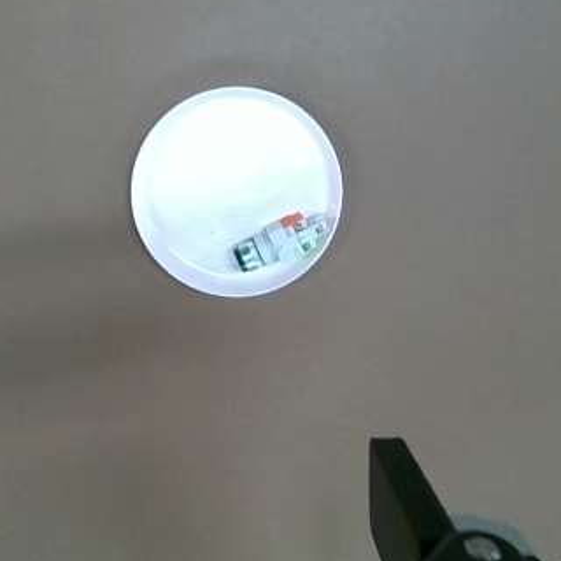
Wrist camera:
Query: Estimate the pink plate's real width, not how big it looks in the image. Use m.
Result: 0.186 m
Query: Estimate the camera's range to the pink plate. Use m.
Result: 0.604 m
